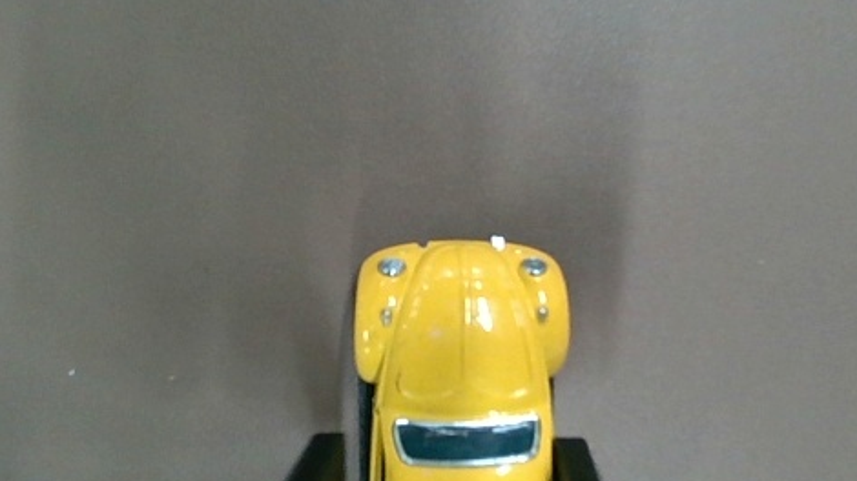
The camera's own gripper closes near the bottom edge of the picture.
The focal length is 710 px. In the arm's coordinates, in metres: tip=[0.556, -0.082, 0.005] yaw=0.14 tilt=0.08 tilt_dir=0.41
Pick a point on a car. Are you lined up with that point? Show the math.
Car: pixel (458, 399)
Spot straight below the gripper: (452, 474)
Gap right in the picture ≈ 0.001 m
Gap up in the picture ≈ 0.028 m
Picture right, in the arm's axes = (cos(yaw), sin(yaw)) = (cos(0.14), sin(0.14)) = (0.990, 0.140)
Picture up, in the arm's axes = (-sin(yaw), cos(yaw)) = (-0.140, 0.990)
Move = gap right × picture right + gap up × picture up = 0.001 × (0.990, 0.140) + 0.028 × (-0.140, 0.990) = (-0.003, 0.028) m
Goal = tip + move = (0.556, -0.082) + (-0.003, 0.028) = (0.553, -0.054) m
Length of the move = √((-0.003)² + 0.028²) = 0.028 m
Lined up (within 0.02 m)? 0.028 ≥ 0.02, so no
